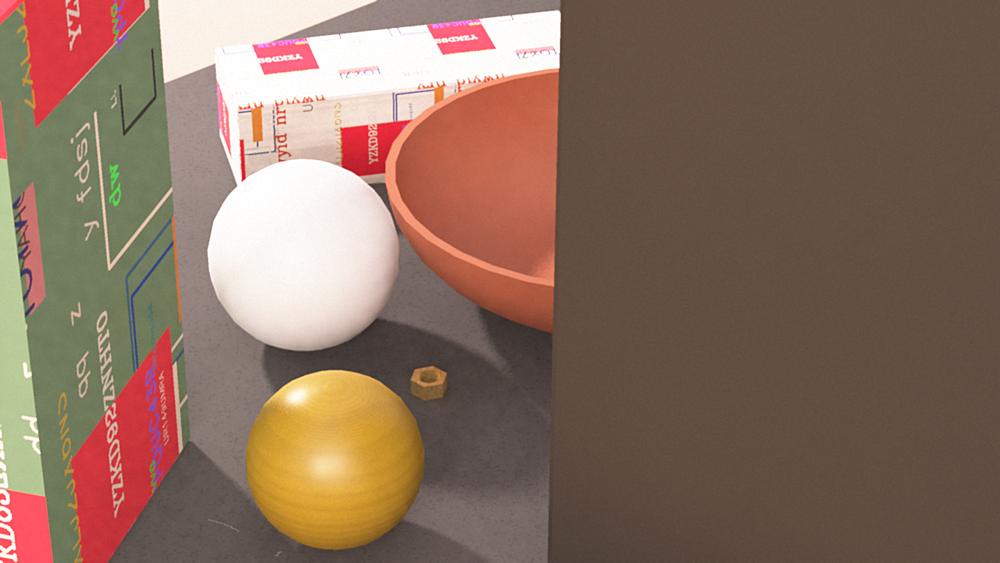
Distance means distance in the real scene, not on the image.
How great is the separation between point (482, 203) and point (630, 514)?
0.278 m

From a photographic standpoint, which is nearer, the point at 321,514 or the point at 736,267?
the point at 736,267

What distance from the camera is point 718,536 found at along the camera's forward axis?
0.503m

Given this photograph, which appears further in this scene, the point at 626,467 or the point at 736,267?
the point at 626,467

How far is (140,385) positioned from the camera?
64.6 cm

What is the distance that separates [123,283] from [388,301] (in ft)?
0.473

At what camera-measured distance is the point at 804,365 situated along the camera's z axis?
46.7cm

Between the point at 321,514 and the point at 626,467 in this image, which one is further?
the point at 321,514

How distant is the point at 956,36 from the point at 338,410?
25.5cm

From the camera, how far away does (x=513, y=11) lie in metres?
0.931

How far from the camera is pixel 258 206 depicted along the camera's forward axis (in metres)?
0.701

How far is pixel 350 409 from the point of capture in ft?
2.051

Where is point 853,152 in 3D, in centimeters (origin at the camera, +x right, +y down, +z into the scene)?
(6.4, -2.3, 43.7)

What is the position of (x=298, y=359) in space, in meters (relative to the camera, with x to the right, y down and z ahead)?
(-0.060, 0.023, 0.726)

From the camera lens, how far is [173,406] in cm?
67.3

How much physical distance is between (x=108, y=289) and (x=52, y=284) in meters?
0.035

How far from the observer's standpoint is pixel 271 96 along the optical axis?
2.606ft

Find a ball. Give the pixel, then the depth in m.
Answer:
(334,459), 0.620 m
